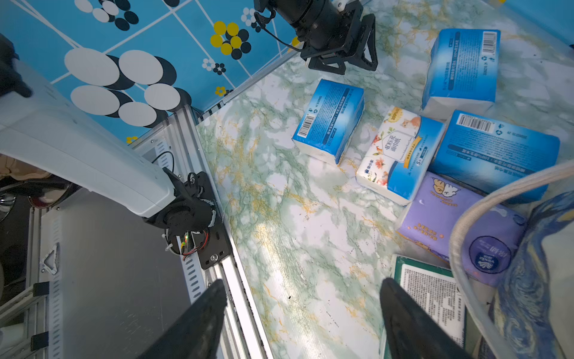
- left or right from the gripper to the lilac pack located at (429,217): right
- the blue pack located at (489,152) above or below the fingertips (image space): above
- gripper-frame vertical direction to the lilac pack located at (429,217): down
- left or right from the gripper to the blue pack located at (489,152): right
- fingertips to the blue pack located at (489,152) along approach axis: 8.2 inches
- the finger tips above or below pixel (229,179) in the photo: below
